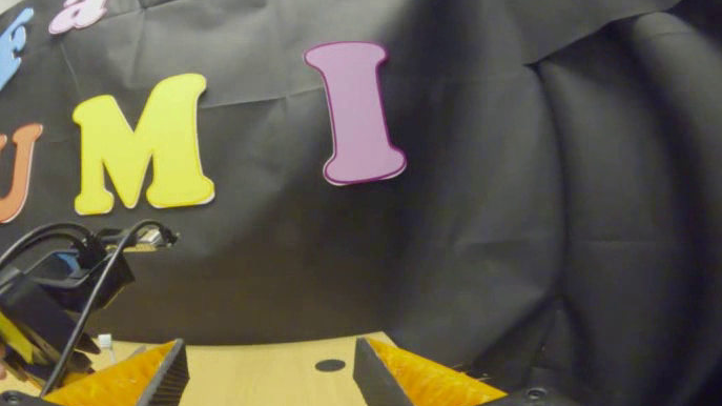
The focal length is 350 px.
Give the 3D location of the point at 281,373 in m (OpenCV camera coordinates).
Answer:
(-0.119, 0.338, 0.512)

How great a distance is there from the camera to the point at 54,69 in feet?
1.89

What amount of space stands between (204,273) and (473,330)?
57.1cm

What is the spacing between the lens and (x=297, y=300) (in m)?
0.65

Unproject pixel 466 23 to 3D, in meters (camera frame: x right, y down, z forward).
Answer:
(0.261, -0.435, 0.632)

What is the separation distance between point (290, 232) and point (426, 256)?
0.27 metres

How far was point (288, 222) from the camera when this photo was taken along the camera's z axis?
2.020 ft

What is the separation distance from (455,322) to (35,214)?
3.326 ft

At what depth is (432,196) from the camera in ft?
2.14

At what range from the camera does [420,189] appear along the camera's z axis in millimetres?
649

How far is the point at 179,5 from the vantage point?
0.64 meters

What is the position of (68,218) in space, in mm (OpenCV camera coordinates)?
(-645, 45, 556)

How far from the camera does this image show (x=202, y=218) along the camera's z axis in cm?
59.6

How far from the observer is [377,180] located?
626mm

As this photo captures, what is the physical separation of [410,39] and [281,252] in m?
0.56

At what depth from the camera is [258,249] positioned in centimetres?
61.3

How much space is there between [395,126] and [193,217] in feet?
1.42

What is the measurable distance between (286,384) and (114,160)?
61.7 centimetres
